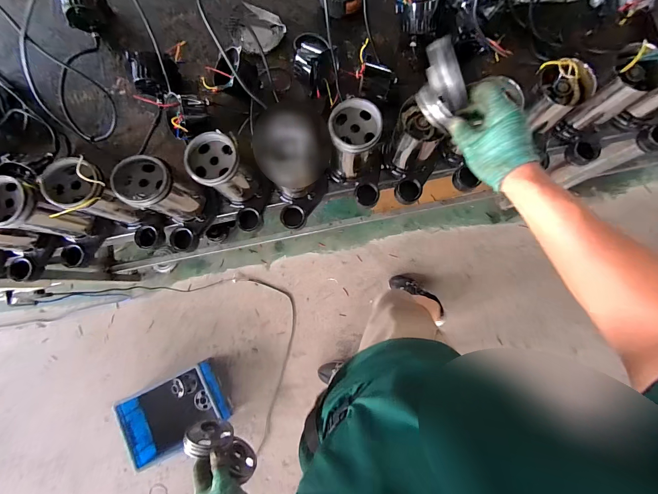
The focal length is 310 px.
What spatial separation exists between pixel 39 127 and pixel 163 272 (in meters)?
0.831

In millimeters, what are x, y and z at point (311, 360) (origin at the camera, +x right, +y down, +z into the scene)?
(-77, 512, 1403)

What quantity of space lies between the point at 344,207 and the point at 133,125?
0.925m

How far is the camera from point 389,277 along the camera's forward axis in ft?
4.845

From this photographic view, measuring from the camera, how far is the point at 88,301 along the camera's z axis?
4.842 feet

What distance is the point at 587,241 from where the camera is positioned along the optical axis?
34.9 centimetres

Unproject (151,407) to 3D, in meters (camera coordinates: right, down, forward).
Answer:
(-0.784, 0.706, 1.360)

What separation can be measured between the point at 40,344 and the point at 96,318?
0.260 m

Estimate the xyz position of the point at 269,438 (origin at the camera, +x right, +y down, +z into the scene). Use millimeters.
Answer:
(-260, 833, 1352)

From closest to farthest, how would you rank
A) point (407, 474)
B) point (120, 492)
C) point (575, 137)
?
point (407, 474)
point (575, 137)
point (120, 492)

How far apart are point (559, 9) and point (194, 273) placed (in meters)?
1.567

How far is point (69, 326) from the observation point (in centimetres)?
145.2

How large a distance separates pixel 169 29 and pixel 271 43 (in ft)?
0.924

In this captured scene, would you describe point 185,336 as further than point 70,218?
Yes

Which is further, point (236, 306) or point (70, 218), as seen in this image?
point (236, 306)

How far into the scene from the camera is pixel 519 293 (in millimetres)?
1458

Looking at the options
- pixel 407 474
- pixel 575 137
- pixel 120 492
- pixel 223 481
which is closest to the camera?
pixel 407 474

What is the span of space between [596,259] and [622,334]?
0.082m

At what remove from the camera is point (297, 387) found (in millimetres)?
1373

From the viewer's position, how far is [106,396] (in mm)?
1375

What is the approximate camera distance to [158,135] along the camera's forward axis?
73.9 cm

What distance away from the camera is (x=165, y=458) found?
1.361m

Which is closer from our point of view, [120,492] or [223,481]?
[223,481]
